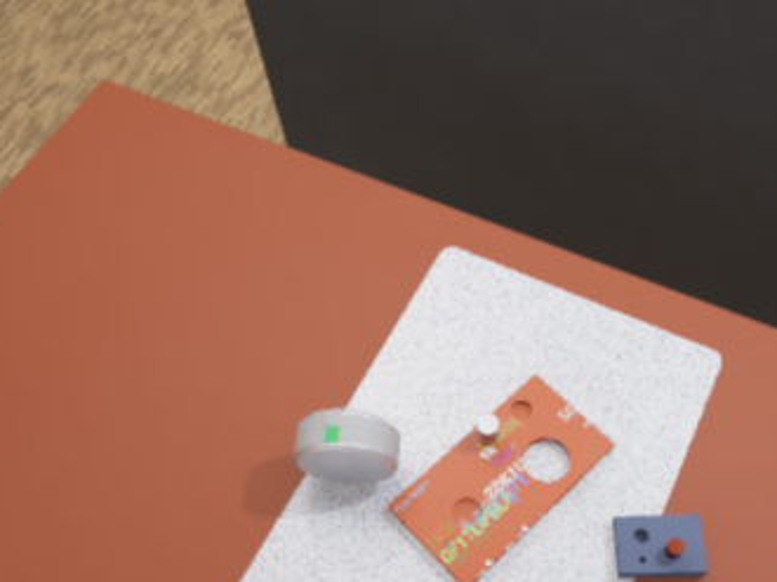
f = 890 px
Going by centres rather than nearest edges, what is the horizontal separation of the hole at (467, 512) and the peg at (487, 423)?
around 7 centimetres

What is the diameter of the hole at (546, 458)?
around 4 centimetres

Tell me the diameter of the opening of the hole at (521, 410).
around 2 centimetres

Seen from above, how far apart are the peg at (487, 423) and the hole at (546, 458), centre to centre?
around 5 centimetres

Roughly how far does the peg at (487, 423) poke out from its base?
around 3 centimetres

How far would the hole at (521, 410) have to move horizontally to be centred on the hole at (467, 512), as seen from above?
around 10 centimetres

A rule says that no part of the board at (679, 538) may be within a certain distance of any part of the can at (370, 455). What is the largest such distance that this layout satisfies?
around 18 centimetres

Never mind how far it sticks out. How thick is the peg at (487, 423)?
around 2 centimetres

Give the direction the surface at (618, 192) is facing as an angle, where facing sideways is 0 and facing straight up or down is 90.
around 0 deg

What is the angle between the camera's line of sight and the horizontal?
around 57 deg

